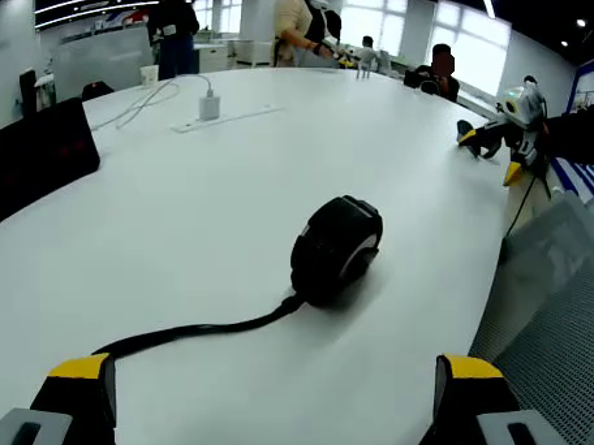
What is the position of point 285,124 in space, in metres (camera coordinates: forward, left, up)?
(0.591, 0.023, 0.221)

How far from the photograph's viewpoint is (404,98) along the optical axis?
1.17 m

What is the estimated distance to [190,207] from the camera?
323 mm

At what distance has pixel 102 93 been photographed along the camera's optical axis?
78.8cm

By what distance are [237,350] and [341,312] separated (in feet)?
0.33

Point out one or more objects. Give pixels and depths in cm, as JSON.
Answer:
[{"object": "tabletop", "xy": [199, 241], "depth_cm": 28.1}]

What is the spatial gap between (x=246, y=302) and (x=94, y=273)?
0.16 meters

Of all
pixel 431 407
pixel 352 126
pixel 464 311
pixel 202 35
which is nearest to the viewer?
pixel 431 407

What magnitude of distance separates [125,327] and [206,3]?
7222 mm

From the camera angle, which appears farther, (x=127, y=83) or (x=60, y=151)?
(x=127, y=83)

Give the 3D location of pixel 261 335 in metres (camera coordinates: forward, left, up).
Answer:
(0.210, 0.029, -0.092)

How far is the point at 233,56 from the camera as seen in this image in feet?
16.02

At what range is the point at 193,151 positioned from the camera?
440 millimetres

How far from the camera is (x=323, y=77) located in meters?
1.22

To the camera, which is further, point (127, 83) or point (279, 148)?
point (127, 83)

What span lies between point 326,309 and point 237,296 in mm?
81

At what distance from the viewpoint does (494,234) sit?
0.39 meters

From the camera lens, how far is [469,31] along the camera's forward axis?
3283 millimetres
